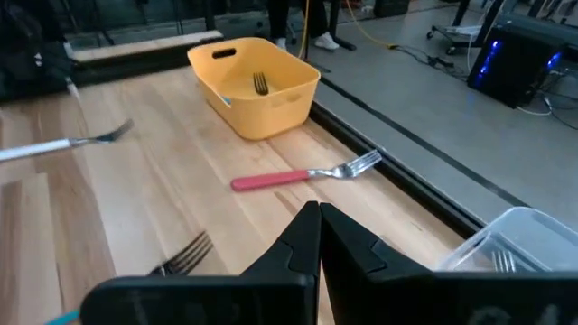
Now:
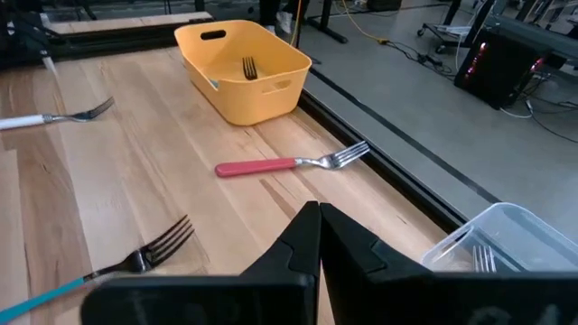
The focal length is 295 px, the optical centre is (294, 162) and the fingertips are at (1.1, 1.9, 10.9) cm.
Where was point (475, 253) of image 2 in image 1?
[494, 258]
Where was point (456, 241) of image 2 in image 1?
[474, 247]
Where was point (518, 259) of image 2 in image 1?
[541, 264]
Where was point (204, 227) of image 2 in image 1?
[222, 241]
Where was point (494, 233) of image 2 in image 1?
[513, 237]
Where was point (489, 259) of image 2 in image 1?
[510, 264]
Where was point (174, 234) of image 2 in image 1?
[194, 249]
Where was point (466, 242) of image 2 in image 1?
[484, 248]
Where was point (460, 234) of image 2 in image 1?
[477, 240]
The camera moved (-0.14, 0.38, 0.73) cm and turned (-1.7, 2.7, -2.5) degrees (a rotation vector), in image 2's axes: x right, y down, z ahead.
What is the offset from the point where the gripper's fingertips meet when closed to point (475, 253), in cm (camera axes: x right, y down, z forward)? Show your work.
Same point in image 1: (494, 258)
Lens distortion: small
Without the rotation = (494, 258) rotated by (1.7, -2.7, 2.5) degrees = (469, 254)
Parallax in x = 469 − 475 = -6 px, too small to triangulate
Estimated depth ≈ 29.2 cm
Right of the camera ≈ 18.1 cm
Down from the camera ≈ 9.1 cm
Offset = (right, down, depth) − fingertips = (18.1, 9.1, 29.2) − (1.1, 1.9, 10.9) = (17.0, 7.2, 18.3) cm
Between the fingers? no
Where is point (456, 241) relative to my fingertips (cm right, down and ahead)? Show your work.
Same point in image 1: (474, 247)
Lens distortion: small
Without the rotation = (474, 247) rotated by (1.7, -2.7, 2.5) degrees = (451, 243)
Parallax in x = 451 − 456 = -5 px, too small to triangulate
Estimated depth ≈ 25.7 cm
Right of the camera ≈ 14.3 cm
Down from the camera ≈ 7.0 cm
Offset = (right, down, depth) − fingertips = (14.3, 7.0, 25.7) − (1.1, 1.9, 10.9) = (13.2, 5.1, 14.8) cm
Between the fingers? no
